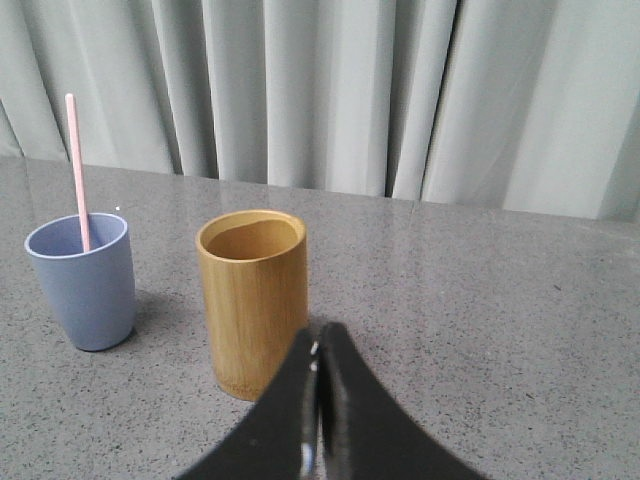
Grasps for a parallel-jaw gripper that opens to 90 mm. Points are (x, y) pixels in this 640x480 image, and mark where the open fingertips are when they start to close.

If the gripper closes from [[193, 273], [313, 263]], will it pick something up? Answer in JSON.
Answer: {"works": true}

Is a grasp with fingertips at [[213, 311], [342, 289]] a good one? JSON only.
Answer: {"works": false, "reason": "slips"}

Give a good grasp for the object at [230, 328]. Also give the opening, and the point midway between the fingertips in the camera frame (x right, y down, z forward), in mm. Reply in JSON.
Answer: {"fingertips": [[194, 272], [313, 263]], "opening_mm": 90, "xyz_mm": [-47, 30, 373]}

